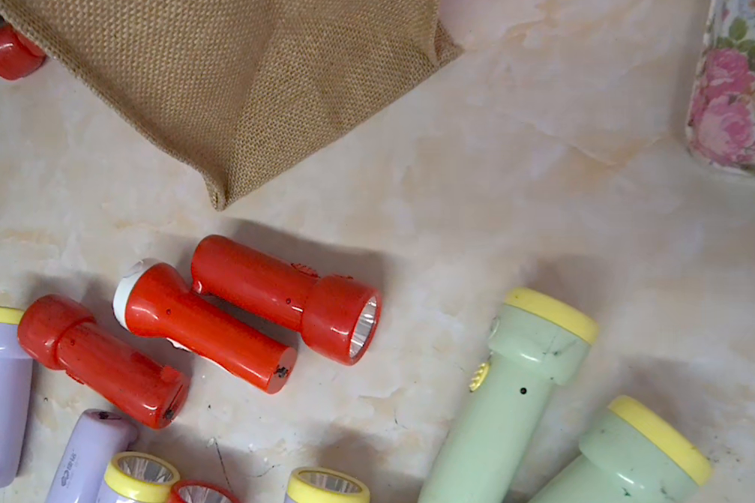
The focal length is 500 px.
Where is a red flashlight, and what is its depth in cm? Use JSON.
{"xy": [58, 332], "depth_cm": 34.3}
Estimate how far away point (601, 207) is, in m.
0.286
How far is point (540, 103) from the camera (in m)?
0.306
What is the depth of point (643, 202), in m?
0.279
